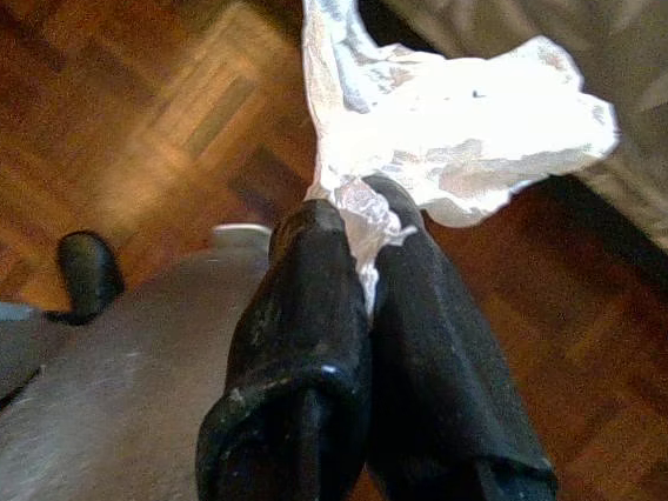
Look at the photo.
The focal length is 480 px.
what is distance of the spot at <51, 211> to the camera
Reply in plain English.
=> Around 63.1 cm.
What's the camera's distance to the spot at <178, 208>? Reply in plain English.
=> That's 63.6 cm.
Please report the distance between the lens and the crumpled white wrapper located at <458, 128>. Reply in plain English.
=> Somewhere near 11.0 cm.
checking depth order, the spot at <515, 289> or the spot at <628, 9> nearer the camera? Reply in plain English.
=> The spot at <628, 9> is the nearer one.
